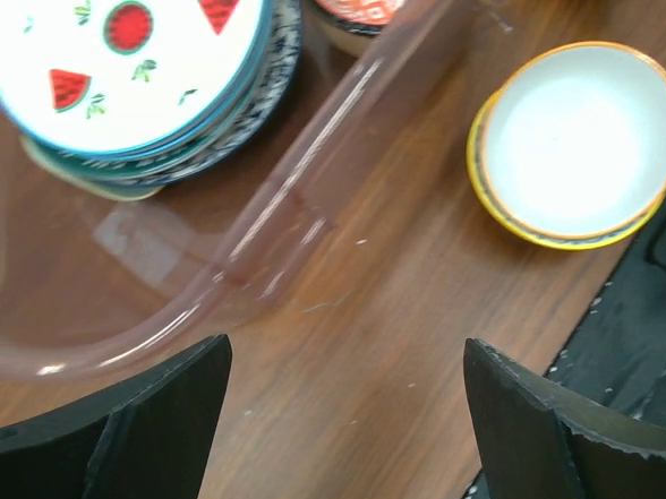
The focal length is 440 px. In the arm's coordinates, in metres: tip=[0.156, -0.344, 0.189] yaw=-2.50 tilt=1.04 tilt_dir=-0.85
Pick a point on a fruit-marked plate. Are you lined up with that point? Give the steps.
Fruit-marked plate: at (104, 76)
Going straight down, the gripper lands at: (387, 356)
Offset right in the picture ≈ -0.187 m
Offset up in the picture ≈ 0.189 m
Picture right, in the arm's axes = (cos(yaw), sin(yaw)) = (cos(-2.50), sin(-2.50)) = (-0.801, -0.598)
Picture up, in the arm's axes = (-sin(yaw), cos(yaw)) = (0.598, -0.801)
Move = offset right × picture right + offset up × picture up = -0.187 × (-0.801, -0.598) + 0.189 × (0.598, -0.801) = (0.263, -0.040) m
Goal = tip + move = (0.156, -0.344) + (0.263, -0.040) = (0.419, -0.384) m
Length of the move = √(0.263² + (-0.040)²) = 0.266 m
Lined up (within 0.02 m)? 0.266 ≥ 0.02, so no
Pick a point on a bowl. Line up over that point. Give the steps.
Bowl: at (580, 138)
Going straight down, the gripper lands at: (387, 356)
Offset right in the picture ≈ 0.128 m
Offset up in the picture ≈ 0.135 m
Picture right, in the arm's axes = (cos(yaw), sin(yaw)) = (cos(-2.50), sin(-2.50)) = (-0.801, -0.598)
Picture up, in the arm's axes = (-sin(yaw), cos(yaw)) = (0.598, -0.801)
Move = offset right × picture right + offset up × picture up = 0.128 × (-0.801, -0.598) + 0.135 × (0.598, -0.801) = (-0.022, -0.185) m
Goal = tip + move = (0.156, -0.344) + (-0.022, -0.185) = (0.134, -0.529) m
Length of the move = √((-0.022)² + (-0.185)²) = 0.186 m
Lined up before moving (within 0.02 m)? 0.186 ≥ 0.02, so no
